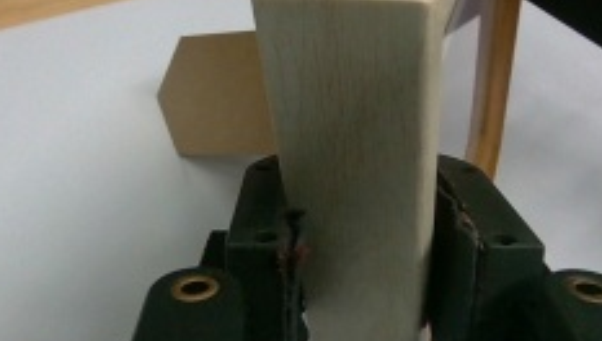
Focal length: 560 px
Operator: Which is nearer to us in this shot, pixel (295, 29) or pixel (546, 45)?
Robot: pixel (295, 29)
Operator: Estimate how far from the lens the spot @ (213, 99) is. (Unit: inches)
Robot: roughly 10.8 inches
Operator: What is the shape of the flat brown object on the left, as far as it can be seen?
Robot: Its visible part has straight edges and angular corners, resembling part of a hexagon.
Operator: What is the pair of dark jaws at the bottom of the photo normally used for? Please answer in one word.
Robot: Gripping
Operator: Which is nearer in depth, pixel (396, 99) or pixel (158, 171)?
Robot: pixel (396, 99)
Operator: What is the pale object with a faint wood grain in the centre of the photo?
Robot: It is a pale wooden block.
